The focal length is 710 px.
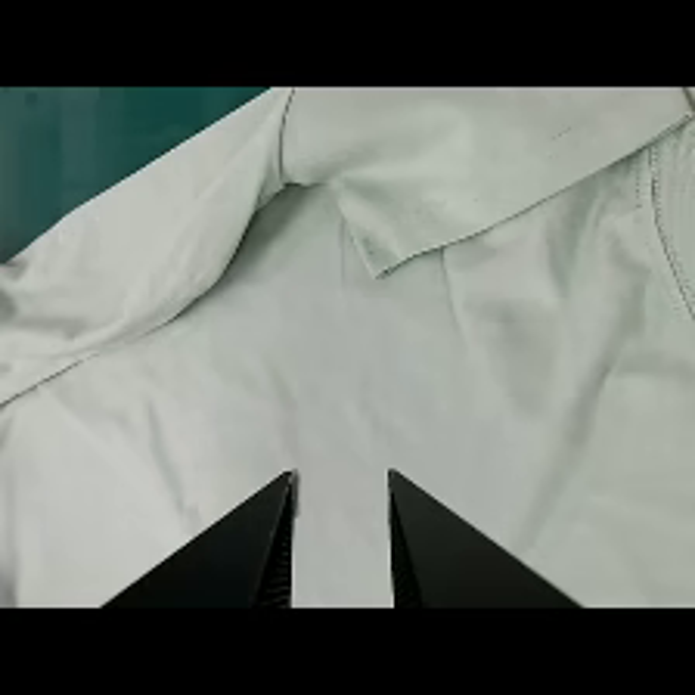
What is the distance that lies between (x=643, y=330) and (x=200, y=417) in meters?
0.269

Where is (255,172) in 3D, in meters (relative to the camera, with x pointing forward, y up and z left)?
(0.374, 0.113, 0.024)

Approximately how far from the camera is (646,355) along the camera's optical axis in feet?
0.951

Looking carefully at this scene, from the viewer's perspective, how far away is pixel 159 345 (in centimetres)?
47.6

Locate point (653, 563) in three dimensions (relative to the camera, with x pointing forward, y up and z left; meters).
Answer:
(0.299, -0.074, -0.147)

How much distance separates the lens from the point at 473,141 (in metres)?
0.316

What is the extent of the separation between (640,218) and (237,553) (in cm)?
23.9

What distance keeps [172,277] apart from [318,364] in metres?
0.111

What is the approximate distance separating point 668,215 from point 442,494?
0.162 metres

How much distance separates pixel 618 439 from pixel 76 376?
0.385 m

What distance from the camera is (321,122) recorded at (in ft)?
1.178

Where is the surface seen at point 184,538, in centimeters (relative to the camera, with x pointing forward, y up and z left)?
(47.4, -10.2, 7.8)

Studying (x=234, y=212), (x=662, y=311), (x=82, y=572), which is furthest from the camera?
(x=82, y=572)

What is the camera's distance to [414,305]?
0.357m

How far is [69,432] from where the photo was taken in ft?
1.798

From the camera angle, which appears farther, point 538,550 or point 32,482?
point 32,482

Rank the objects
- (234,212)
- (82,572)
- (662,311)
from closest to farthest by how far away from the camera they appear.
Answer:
(662,311), (234,212), (82,572)

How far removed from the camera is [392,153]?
1.123 feet

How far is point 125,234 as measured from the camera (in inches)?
19.10

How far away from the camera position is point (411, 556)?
13.1 cm

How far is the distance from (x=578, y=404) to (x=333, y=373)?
0.133 m

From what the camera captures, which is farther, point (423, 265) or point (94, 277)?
point (94, 277)
